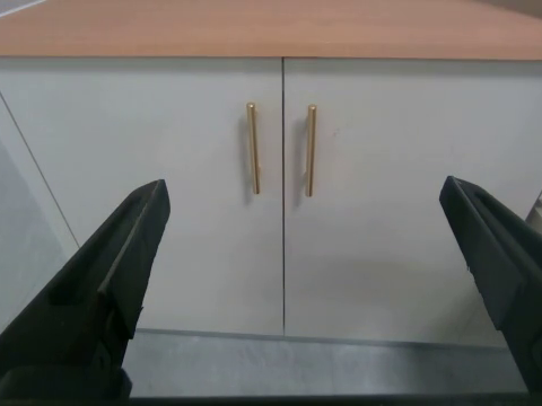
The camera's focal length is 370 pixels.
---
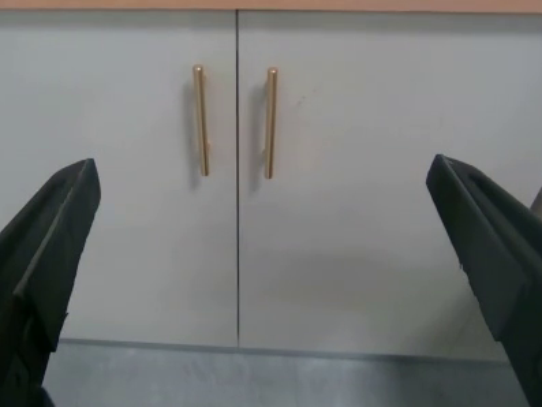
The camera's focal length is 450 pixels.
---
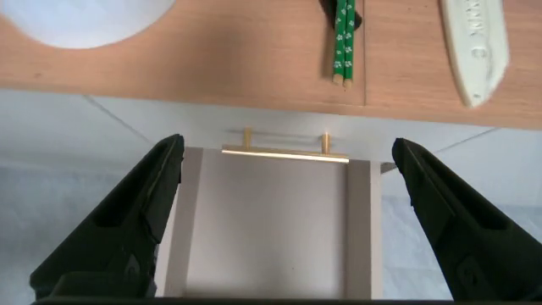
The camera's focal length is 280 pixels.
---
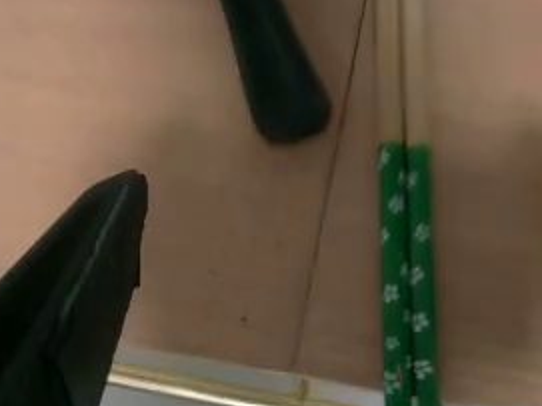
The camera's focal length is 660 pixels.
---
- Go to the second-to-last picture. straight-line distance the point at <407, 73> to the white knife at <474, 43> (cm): 6
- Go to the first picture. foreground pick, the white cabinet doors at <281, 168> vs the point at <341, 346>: white cabinet doors at <281, 168>
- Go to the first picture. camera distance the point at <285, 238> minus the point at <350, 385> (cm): -25
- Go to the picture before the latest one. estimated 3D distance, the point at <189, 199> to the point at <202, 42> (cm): 35
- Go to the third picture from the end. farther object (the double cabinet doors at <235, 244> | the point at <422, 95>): double cabinet doors at <235, 244>
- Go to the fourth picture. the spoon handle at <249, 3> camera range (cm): 20
